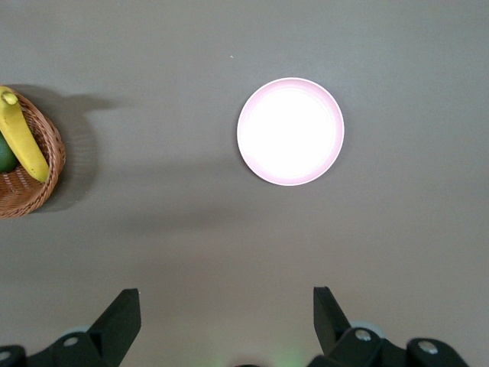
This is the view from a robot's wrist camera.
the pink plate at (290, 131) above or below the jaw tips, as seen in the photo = above
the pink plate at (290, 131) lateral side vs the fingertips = right
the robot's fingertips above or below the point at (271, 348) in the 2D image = above
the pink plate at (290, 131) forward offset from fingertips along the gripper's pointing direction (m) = 0.41
